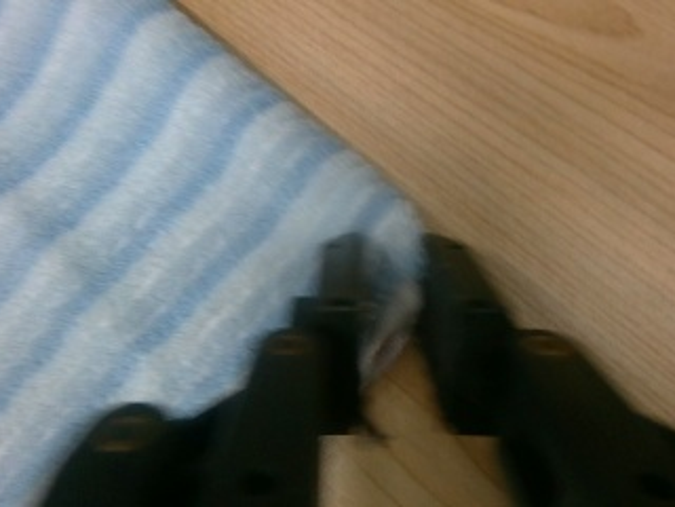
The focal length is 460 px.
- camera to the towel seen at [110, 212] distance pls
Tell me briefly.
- Maybe 0.097 m.
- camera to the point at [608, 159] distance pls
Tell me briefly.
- Maybe 0.114 m.
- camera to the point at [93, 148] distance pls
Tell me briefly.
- Maybe 0.100 m.
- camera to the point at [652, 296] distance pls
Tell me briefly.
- Maybe 0.108 m.
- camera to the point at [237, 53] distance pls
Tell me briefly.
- Maybe 0.127 m.
